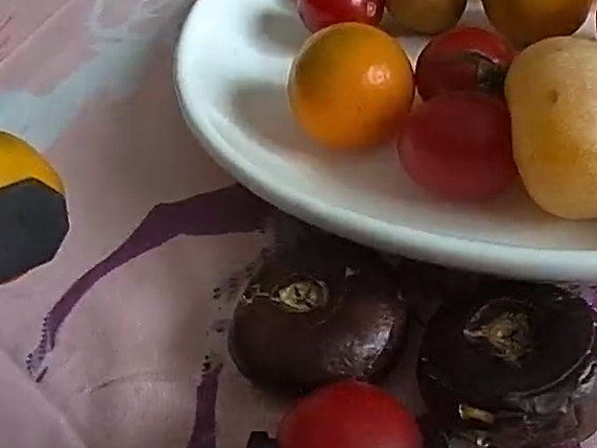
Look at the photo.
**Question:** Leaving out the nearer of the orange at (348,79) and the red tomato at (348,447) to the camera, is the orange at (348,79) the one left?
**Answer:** yes

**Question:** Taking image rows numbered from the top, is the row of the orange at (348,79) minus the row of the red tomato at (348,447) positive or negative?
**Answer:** negative

